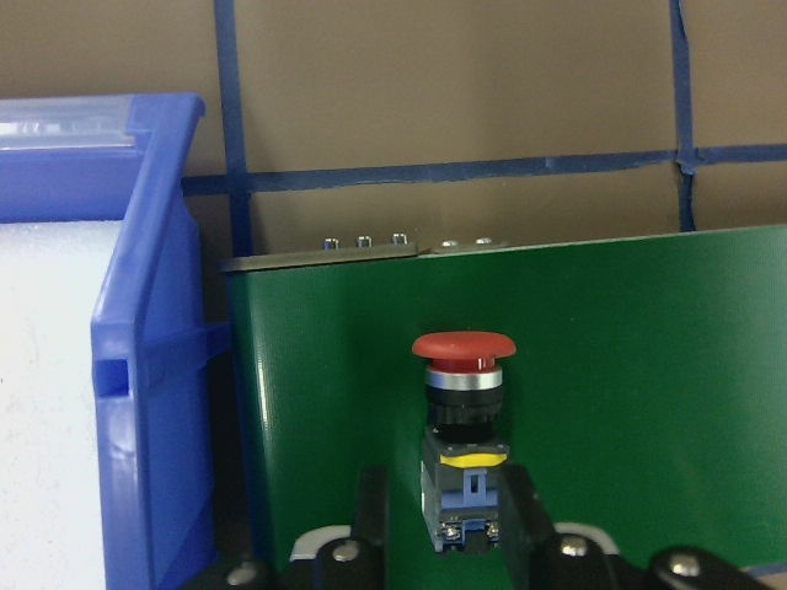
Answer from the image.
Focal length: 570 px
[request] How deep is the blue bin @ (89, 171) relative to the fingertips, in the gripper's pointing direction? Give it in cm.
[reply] 8.1
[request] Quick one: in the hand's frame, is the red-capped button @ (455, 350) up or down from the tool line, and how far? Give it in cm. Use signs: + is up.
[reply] 3.1
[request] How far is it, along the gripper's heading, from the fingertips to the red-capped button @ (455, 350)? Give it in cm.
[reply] 5.8
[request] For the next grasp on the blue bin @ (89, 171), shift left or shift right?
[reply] left
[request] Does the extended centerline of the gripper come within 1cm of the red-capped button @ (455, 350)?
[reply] no
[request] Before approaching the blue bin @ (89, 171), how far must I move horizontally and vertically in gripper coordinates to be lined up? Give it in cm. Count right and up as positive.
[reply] -13.7, 10.1
